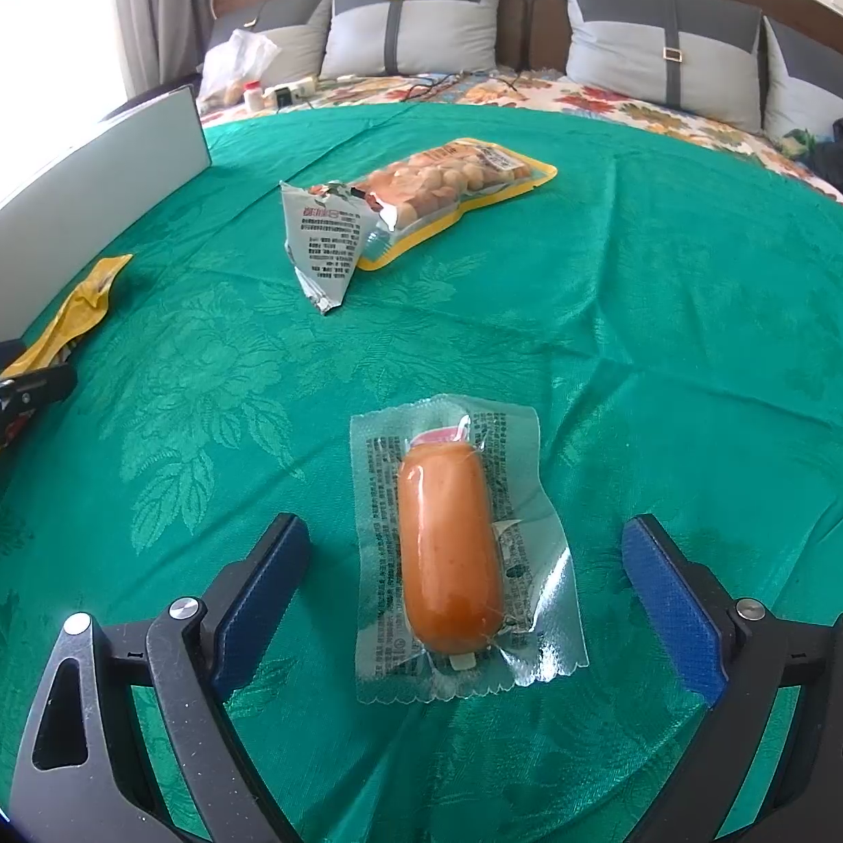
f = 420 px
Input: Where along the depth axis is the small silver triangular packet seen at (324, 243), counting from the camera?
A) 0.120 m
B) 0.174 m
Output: B
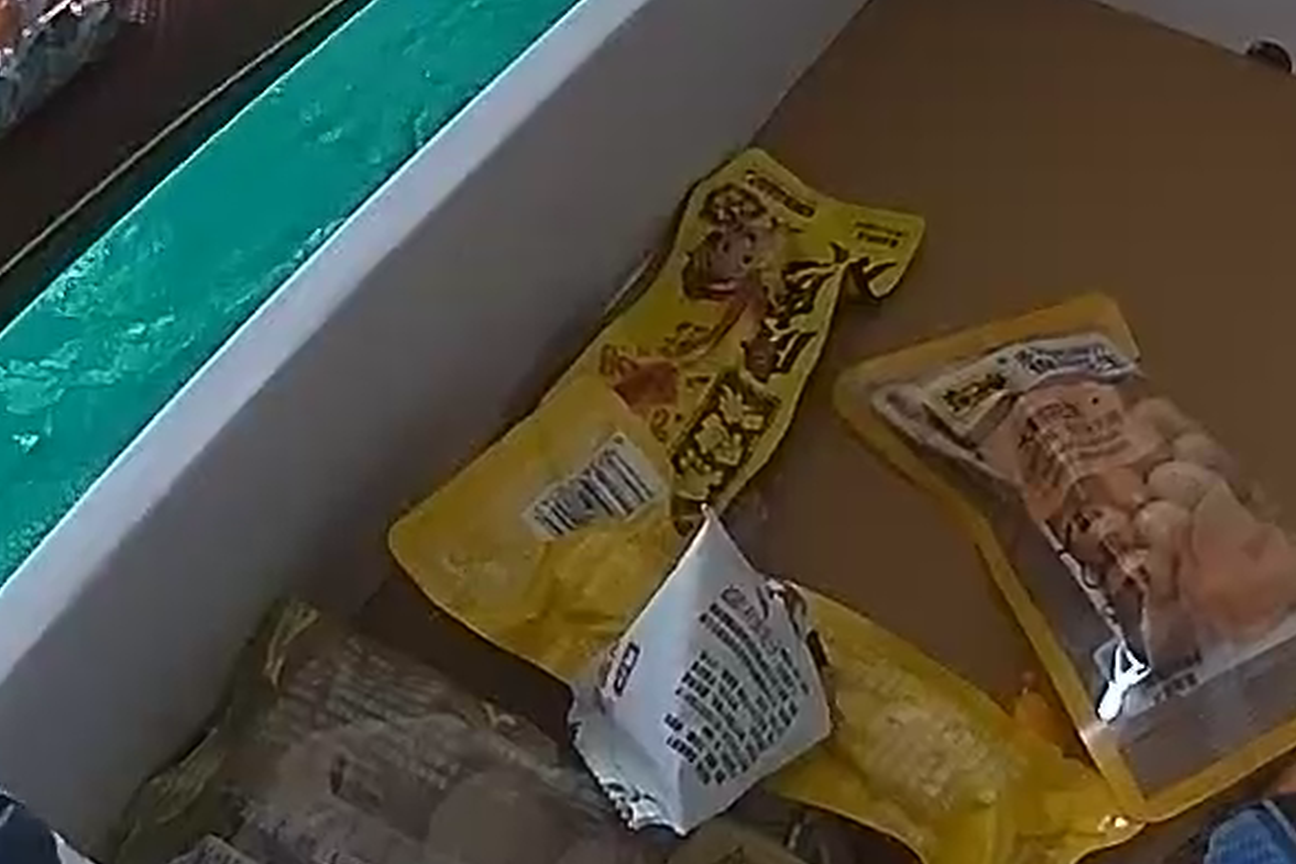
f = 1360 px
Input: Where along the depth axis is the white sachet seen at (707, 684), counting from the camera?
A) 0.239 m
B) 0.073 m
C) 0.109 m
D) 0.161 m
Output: A
